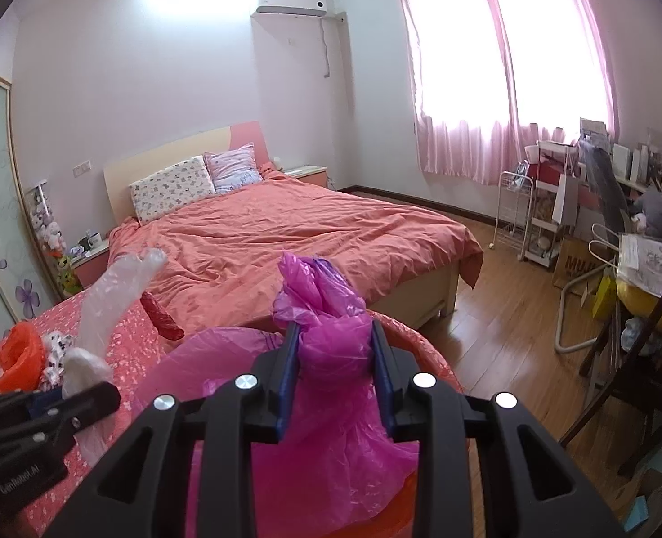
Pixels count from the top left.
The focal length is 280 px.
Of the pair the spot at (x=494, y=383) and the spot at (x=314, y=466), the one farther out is the spot at (x=494, y=383).
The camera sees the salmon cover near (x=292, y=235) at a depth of 114.4 centimetres.
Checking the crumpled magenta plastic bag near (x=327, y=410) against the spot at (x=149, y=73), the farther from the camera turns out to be the spot at (x=149, y=73).
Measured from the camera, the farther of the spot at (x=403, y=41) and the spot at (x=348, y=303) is the spot at (x=403, y=41).
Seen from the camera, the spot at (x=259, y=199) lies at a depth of 172.7 centimetres.
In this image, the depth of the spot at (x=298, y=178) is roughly 234.8 centimetres.
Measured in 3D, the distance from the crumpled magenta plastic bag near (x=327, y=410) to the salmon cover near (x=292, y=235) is 106.8 centimetres.
